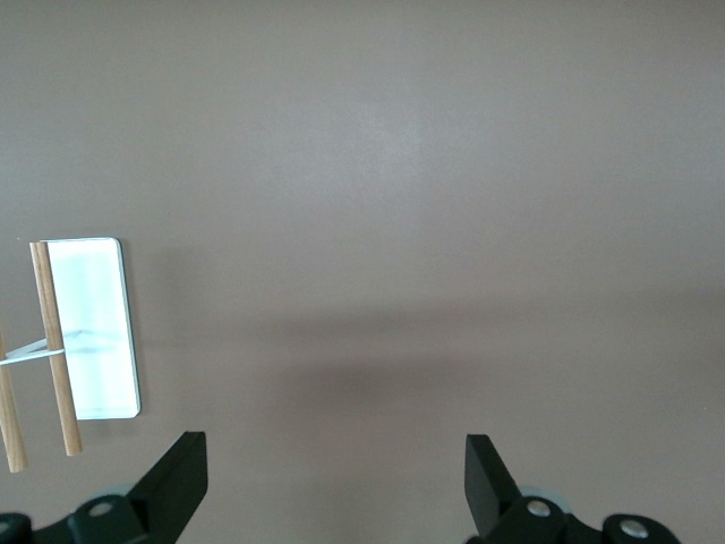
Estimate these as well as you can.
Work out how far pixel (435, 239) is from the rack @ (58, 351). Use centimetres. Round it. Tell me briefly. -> Around 45 centimeters.
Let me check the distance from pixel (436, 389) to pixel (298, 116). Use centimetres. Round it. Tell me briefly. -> About 39 centimeters.
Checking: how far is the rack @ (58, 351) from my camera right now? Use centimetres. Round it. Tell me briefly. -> Its depth is about 48 centimeters.
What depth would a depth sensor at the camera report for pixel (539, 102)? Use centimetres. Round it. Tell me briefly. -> I'd say 52 centimeters.
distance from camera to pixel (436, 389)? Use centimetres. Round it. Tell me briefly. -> 57 centimeters, roughly.
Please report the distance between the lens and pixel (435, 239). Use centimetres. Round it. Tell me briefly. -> Approximately 55 centimeters.
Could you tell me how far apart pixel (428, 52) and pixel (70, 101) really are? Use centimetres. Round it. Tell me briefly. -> My estimate is 44 centimeters.
